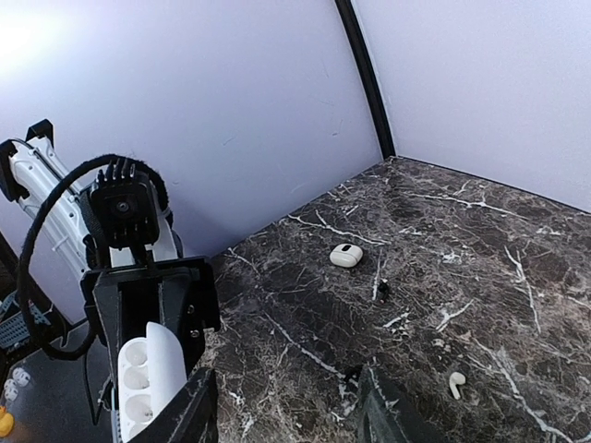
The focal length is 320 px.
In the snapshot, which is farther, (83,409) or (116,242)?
(83,409)

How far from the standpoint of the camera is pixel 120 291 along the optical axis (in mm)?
183

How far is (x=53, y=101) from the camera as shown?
0.501 m

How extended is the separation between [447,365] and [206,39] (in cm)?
73.5

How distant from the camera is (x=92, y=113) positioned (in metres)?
0.551

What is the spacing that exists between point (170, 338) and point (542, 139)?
639 mm

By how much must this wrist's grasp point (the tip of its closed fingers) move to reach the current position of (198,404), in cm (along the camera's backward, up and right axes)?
(2.2, 0.4, -2.4)

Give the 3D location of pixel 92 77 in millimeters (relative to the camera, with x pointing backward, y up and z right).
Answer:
(-524, 301, -402)

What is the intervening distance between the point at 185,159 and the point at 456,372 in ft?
2.098

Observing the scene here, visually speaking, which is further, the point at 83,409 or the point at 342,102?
the point at 342,102

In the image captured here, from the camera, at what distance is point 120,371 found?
126 mm

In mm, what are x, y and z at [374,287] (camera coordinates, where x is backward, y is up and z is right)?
(-461, -99, 133)

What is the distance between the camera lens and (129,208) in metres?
0.168

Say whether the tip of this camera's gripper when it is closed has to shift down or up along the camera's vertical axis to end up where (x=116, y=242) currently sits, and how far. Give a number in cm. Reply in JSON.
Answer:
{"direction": "up", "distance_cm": 3.9}

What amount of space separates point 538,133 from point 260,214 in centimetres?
65.0

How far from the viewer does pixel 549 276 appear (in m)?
0.332

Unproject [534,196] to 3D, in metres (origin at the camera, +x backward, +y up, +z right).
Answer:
(-0.475, 0.050, 0.472)

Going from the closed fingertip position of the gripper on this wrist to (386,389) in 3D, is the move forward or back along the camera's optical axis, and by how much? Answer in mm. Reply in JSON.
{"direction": "back", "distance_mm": 19}

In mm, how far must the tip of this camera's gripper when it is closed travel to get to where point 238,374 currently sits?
358

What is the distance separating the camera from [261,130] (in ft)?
2.379

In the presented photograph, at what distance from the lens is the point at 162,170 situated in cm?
65.6

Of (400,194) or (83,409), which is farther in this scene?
(400,194)

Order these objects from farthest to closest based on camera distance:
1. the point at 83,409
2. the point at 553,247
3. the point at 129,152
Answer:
the point at 129,152 > the point at 83,409 > the point at 553,247

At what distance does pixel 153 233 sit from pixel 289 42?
66.9 centimetres

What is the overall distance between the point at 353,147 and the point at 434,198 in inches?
12.79

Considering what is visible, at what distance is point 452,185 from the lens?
60.8 centimetres

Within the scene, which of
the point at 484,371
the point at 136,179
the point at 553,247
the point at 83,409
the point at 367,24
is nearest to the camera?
the point at 136,179
